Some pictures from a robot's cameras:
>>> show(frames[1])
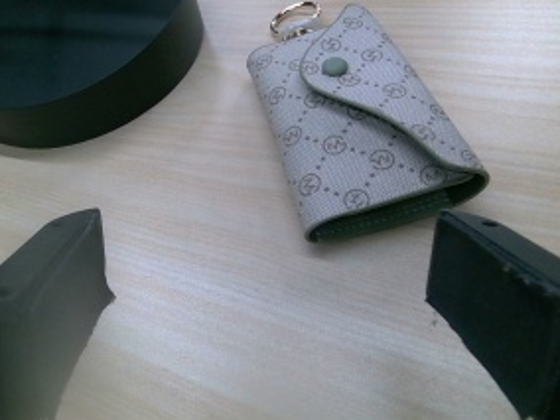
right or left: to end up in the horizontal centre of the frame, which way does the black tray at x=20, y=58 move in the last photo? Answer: right
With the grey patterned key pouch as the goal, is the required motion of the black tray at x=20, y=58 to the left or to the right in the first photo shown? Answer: right
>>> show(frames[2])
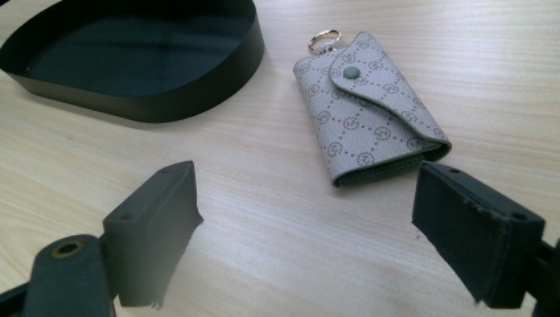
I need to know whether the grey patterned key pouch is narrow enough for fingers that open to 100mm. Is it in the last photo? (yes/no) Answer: yes
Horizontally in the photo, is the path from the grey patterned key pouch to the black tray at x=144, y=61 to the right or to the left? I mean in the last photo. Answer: left
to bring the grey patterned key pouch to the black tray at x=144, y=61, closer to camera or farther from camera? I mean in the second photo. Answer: farther
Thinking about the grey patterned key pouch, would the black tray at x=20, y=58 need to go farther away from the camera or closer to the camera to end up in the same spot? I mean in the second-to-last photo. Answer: closer
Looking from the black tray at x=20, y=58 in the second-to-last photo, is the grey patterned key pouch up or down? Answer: down
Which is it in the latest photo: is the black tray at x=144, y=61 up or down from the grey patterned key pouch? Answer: up
